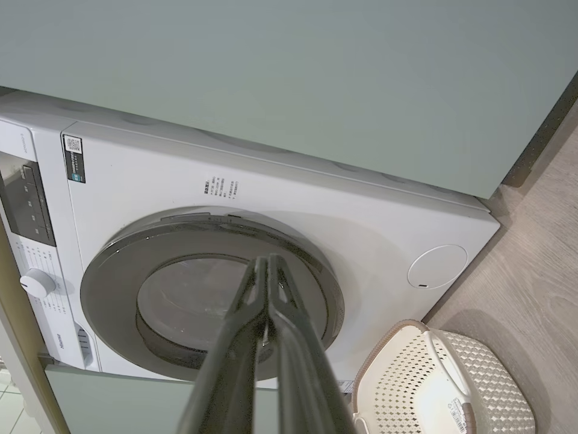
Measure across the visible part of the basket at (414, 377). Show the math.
True size ≈ 28.1 cm
Edge pixels: (356, 377), (510, 377)
Size in pixels = 510 - 356 = 154 px
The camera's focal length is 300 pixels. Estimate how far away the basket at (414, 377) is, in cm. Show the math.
Distance = focal length * true size / size in pixels = 300 * 28.1 / 154 = 54.7 cm
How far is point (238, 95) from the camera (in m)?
0.366
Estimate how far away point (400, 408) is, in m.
0.630
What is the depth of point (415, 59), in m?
0.356
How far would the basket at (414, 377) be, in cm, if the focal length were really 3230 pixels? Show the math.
Distance = focal length * true size / size in pixels = 3230 * 28.1 / 154 = 589.4 cm
